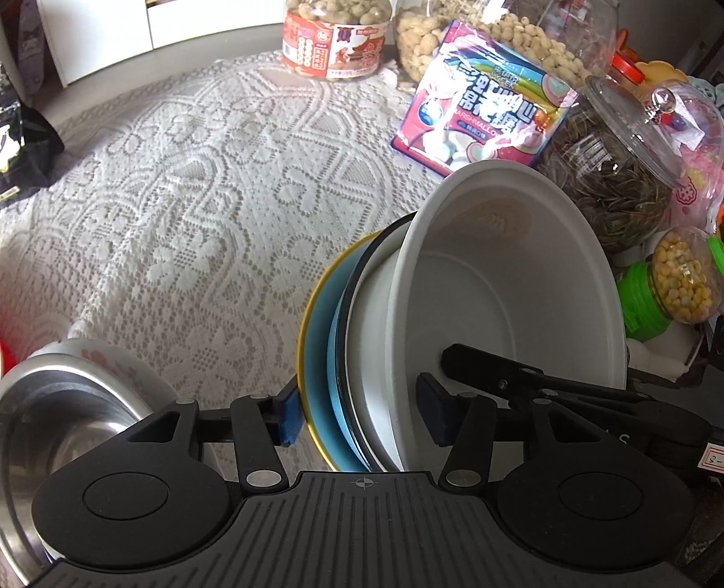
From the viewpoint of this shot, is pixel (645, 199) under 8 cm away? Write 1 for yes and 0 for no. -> 0
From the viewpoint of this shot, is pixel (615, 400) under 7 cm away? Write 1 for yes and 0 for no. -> 0
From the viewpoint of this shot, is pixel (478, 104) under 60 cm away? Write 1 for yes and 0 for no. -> 1
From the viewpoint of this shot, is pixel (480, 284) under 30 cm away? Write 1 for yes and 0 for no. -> 1
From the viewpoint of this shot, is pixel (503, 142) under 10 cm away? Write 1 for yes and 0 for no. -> 0
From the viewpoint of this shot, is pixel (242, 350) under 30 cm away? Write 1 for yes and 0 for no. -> 1
